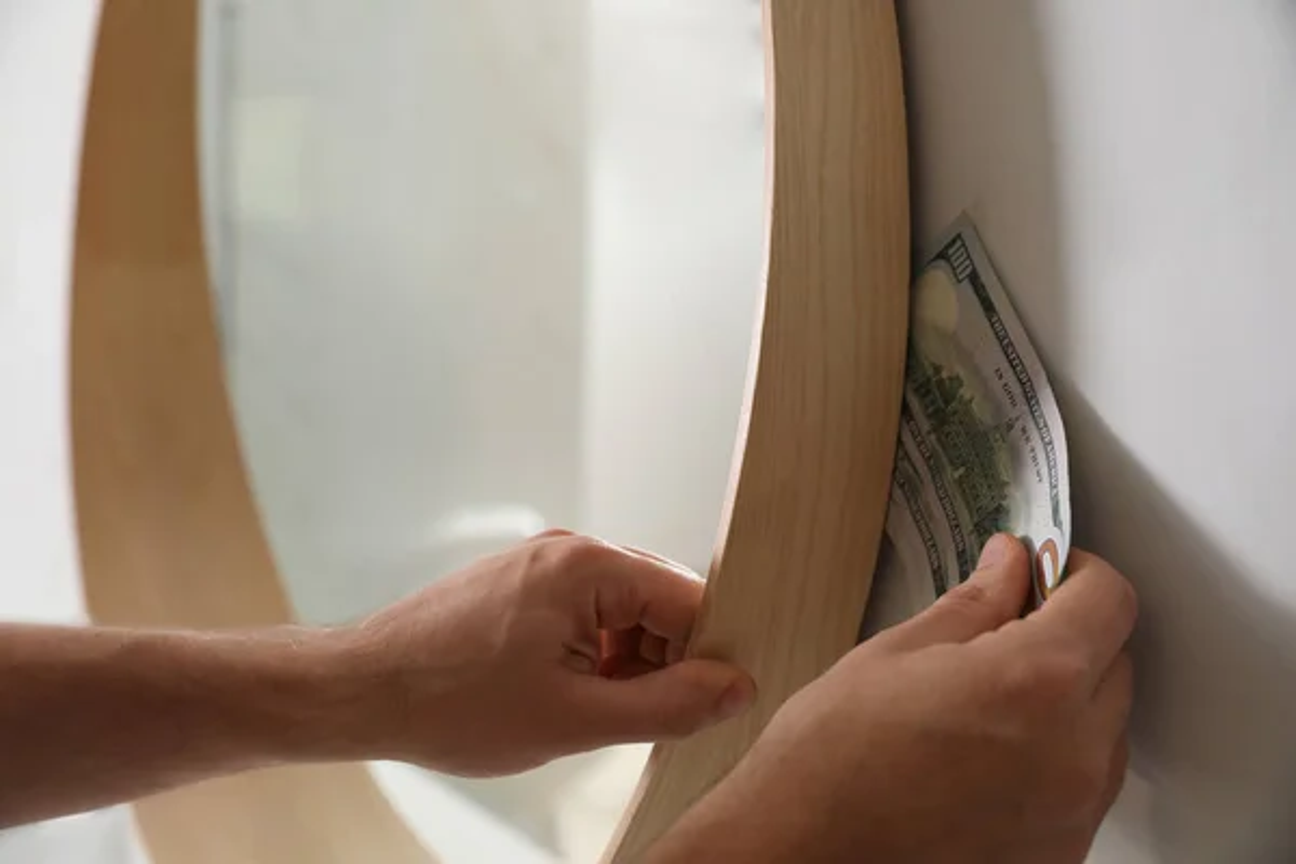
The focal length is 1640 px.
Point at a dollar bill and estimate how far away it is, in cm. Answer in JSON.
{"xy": [968, 441], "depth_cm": 54.6}
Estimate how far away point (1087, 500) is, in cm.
50.8
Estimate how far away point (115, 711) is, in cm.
58.2
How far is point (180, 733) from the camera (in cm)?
58.7
